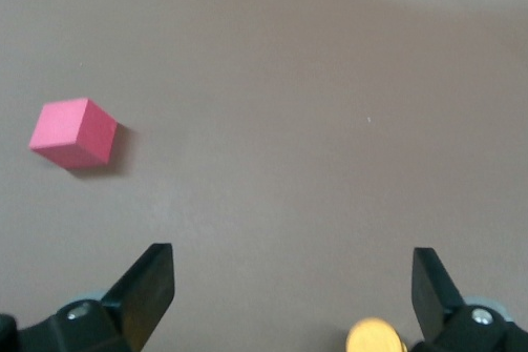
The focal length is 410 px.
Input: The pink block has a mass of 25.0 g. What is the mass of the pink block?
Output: The pink block has a mass of 25.0 g.
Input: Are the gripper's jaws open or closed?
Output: Wide open
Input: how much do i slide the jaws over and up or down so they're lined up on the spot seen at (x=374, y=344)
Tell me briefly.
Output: About 0.048 metres to the right and 0.107 metres down.
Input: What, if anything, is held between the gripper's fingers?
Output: The gripper isn't holding anything.
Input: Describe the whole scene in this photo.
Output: A pink block sits on a plain grey surface towards the upper left. Two black gripper fingers reach in from the bottom corners, and a rounded yellow-orange object is partly visible at the bottom edge near the right finger.
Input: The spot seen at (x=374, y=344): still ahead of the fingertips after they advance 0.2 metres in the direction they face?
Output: No.
